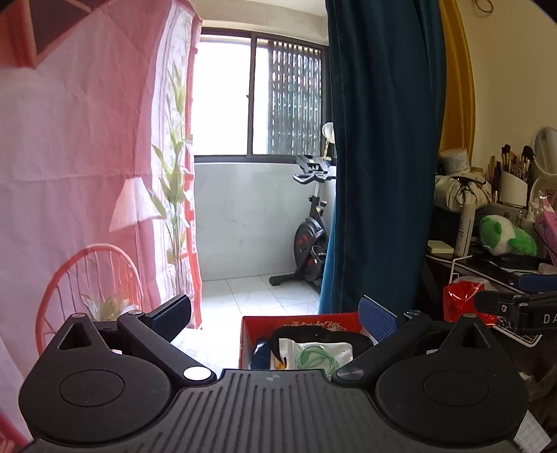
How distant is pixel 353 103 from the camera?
0.576 m

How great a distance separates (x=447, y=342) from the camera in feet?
0.213

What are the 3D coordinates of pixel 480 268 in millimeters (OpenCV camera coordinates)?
(565, 90, 545)

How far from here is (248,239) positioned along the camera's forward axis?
228.1 cm

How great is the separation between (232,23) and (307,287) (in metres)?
2.429

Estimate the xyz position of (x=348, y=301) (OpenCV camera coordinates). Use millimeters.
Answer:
(213, 191, 712)

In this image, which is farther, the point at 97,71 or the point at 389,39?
the point at 389,39

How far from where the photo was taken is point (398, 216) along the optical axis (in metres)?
0.619

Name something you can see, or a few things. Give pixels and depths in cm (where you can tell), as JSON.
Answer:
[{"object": "dark teal curtain", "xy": [383, 157], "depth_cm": 59.2}, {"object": "black exercise bike", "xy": [310, 240]}, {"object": "green plush toy", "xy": [507, 236]}]

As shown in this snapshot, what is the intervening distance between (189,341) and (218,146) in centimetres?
182.6

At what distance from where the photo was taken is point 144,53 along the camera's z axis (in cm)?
53.0

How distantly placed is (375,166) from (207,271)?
1.889 meters

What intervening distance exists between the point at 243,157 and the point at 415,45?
5.981 ft

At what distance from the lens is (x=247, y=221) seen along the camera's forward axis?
224.3cm

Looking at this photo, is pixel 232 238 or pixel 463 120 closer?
pixel 463 120

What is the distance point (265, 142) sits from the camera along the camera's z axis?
2.258 m

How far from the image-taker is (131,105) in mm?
539

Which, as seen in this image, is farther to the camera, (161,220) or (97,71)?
(161,220)
